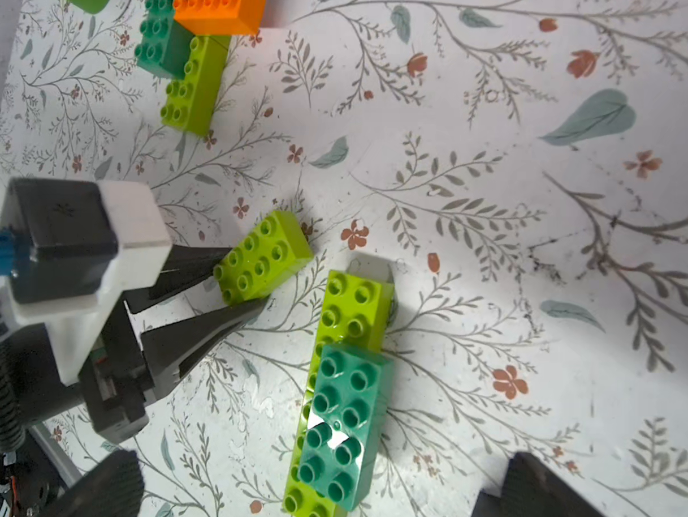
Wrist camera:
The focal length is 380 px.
Operator: Could you work out how far sideways the hand has to go to line up with the long lime green brick @ x=272, y=253?
a. left: 3.1 cm
b. right: 3.1 cm
Robot: a.
Operator: How much more must the gripper move forward for its fingers to be level with the long lime green brick @ x=272, y=253?
a. 6.1 cm
b. 2.8 cm
c. 1.3 cm
d. 13.4 cm
Robot: d.
Operator: Quick check: fingertips to the dark green lego brick @ x=351, y=397, along the approach axis, how far?
a. 28.5 cm
b. 3.3 cm
c. 6.8 cm
d. 13.9 cm
Robot: c.
Operator: how much left or right till im lined up with the dark green lego brick @ x=351, y=397
Robot: right: 1.2 cm
